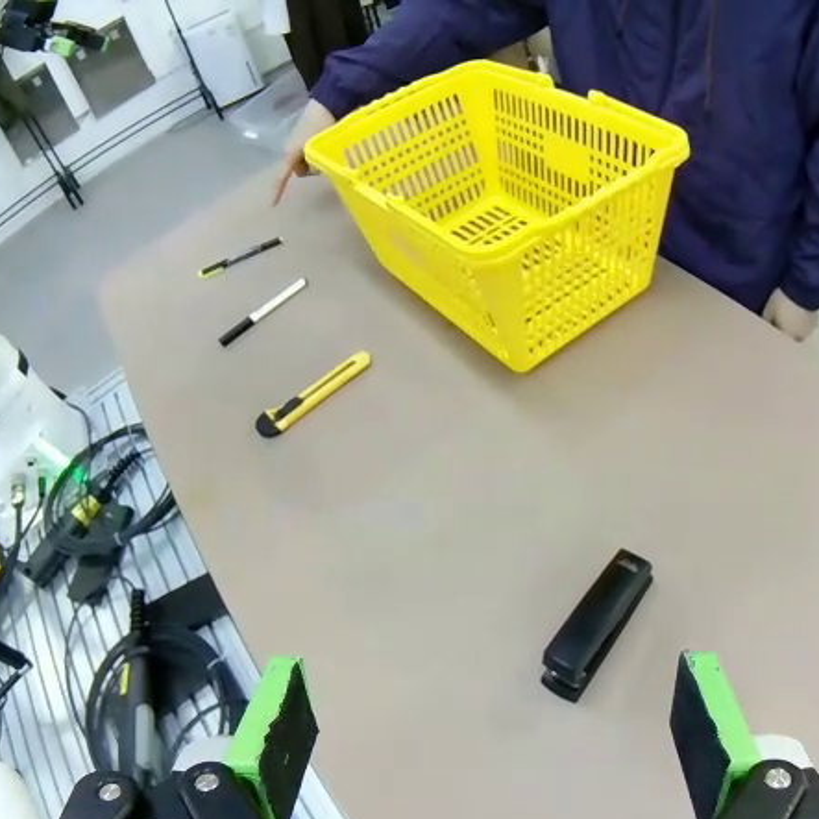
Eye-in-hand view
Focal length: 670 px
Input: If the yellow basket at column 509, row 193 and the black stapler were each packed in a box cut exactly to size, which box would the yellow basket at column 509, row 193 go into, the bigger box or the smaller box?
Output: The bigger box.
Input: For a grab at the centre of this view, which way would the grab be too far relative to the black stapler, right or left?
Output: Left.
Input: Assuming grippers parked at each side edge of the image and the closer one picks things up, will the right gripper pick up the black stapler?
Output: Yes.
